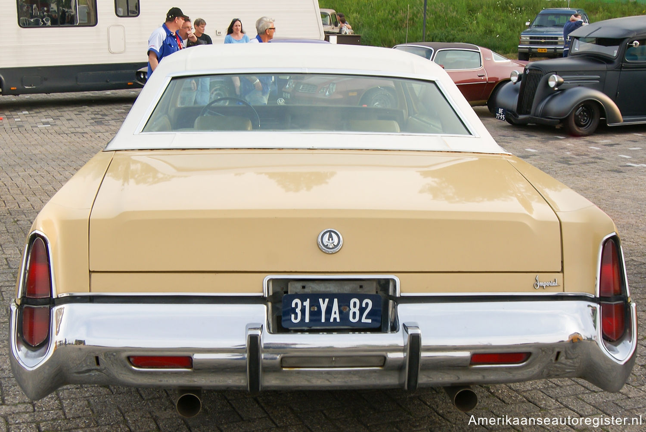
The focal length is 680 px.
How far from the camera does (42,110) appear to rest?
1383 cm

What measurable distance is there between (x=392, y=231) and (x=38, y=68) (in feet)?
43.0

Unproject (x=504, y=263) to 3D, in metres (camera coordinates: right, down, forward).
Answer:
(0.65, 0.17, 2.43)

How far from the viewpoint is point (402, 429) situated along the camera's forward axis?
117 inches

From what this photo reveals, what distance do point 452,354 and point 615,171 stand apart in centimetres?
767

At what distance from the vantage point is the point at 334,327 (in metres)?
2.44

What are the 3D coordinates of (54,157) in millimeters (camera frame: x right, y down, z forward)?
(-3584, -780, 9125)

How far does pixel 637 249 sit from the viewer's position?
562 centimetres

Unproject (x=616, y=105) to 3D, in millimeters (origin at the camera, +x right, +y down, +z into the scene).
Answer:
(5176, -1959, 12055)

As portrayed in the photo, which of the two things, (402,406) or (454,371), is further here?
(402,406)

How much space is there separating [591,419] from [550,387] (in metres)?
0.31

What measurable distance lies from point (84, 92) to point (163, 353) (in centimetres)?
1616

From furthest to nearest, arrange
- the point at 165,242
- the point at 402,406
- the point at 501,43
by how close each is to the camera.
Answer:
the point at 501,43 > the point at 402,406 > the point at 165,242

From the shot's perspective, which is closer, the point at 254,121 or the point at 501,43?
the point at 254,121

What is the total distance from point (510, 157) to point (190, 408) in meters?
1.90

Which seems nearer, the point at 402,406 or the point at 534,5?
the point at 402,406

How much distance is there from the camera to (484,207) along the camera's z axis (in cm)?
248

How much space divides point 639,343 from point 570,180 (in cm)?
485

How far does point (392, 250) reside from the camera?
2.39m

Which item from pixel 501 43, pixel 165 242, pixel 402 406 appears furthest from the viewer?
pixel 501 43

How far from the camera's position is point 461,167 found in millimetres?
2980

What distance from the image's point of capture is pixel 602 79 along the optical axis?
478 inches

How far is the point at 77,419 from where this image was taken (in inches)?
118
